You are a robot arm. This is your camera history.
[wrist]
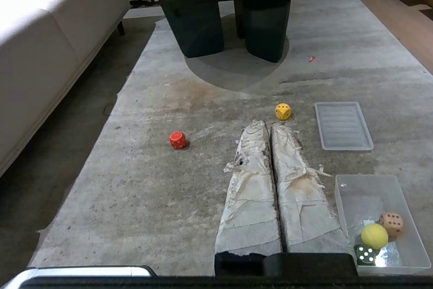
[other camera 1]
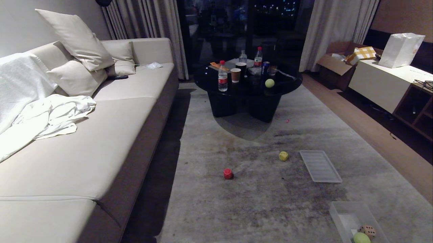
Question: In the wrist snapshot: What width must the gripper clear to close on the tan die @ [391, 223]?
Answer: 5.6 centimetres.

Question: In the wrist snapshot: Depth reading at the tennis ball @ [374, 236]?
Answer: 68.2 centimetres.

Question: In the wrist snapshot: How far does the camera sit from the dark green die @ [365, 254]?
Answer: 65.5 centimetres.

